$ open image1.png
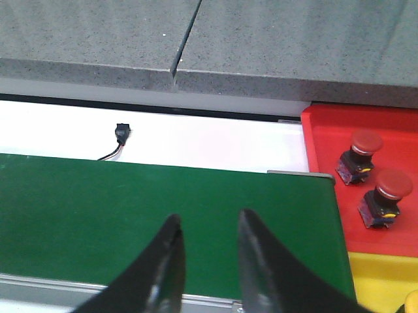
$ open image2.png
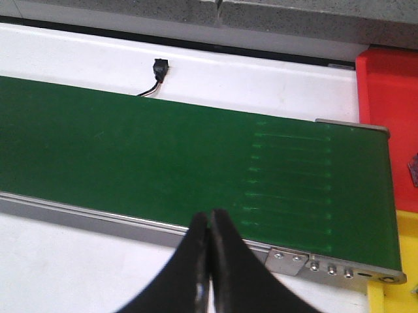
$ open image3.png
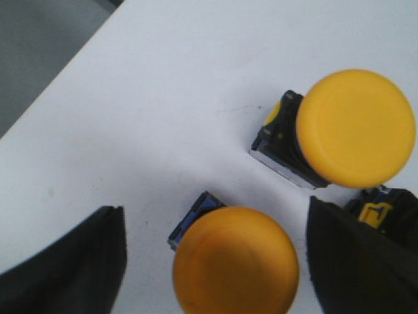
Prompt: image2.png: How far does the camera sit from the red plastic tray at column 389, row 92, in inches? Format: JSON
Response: {"value_in": 18.4}

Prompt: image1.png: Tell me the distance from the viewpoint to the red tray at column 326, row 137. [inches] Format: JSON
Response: {"value_in": 20.5}

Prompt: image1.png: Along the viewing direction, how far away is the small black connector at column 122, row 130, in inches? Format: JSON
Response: {"value_in": 20.5}

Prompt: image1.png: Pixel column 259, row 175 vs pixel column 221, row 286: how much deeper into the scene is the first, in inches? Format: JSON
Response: {"value_in": 3.3}

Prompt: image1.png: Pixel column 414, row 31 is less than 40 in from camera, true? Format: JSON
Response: {"value": true}

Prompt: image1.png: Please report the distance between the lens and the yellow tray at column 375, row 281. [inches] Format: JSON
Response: {"value_in": 14.2}

